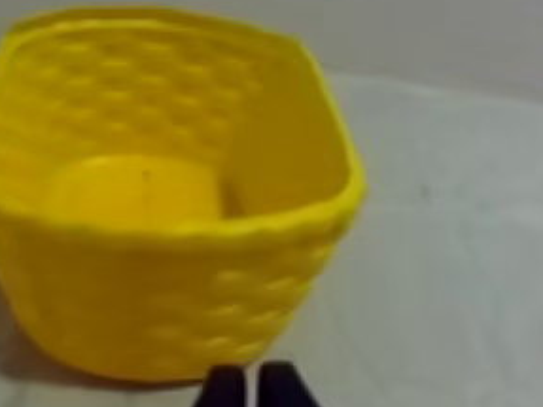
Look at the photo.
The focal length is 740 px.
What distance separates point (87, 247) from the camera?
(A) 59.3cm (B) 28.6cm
(B)
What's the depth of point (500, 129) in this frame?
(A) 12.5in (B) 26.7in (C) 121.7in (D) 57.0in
(B)
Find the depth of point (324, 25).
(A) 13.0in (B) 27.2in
(B)
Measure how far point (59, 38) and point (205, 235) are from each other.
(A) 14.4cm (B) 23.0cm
(B)
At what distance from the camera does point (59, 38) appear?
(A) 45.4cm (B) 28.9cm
(A)
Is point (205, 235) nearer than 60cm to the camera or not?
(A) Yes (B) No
(A)
